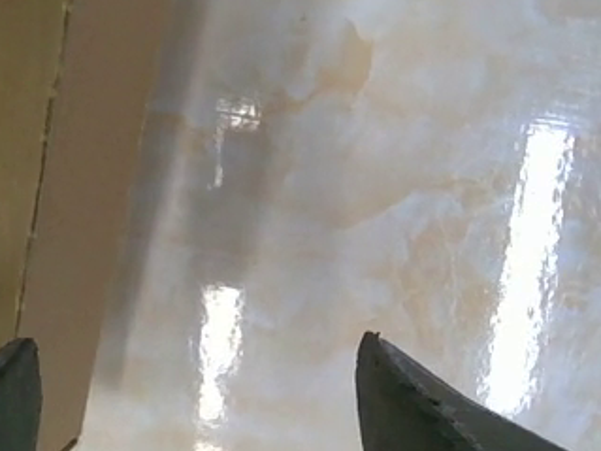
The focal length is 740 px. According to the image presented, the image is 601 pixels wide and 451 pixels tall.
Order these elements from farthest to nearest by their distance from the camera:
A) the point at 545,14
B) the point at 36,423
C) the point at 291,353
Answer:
the point at 291,353 > the point at 545,14 > the point at 36,423

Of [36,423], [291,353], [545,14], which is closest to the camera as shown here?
[36,423]

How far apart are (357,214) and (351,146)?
0.021 metres

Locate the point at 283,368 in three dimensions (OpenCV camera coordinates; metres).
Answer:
(-0.006, 0.047, 0.243)

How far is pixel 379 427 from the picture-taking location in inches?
5.01

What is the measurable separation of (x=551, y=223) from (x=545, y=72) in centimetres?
4.4

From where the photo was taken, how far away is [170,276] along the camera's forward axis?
0.240m

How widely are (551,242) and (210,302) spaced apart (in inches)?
4.22

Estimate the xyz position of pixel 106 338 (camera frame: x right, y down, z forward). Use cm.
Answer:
(-6.6, 3.9, 24.5)

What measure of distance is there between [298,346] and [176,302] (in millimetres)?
43

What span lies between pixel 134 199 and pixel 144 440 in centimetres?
8.4

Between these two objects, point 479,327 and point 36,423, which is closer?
point 36,423

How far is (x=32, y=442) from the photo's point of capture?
0.134 metres

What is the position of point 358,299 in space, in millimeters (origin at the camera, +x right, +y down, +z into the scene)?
(18, 24, 238)

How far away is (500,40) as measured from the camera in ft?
0.731

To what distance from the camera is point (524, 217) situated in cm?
23.1

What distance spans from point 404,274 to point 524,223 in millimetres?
39

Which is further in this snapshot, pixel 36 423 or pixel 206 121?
pixel 206 121

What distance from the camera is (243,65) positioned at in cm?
22.8

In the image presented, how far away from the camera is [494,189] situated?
0.230 meters

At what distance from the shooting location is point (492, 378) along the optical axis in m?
0.240

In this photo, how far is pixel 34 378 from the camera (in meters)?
0.136

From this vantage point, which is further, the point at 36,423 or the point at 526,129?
the point at 526,129
